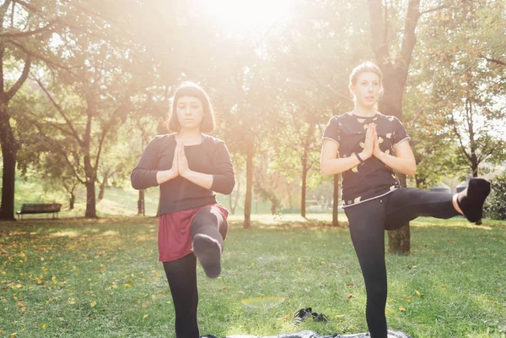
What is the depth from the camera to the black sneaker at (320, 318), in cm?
528.7
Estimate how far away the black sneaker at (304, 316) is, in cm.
543.0
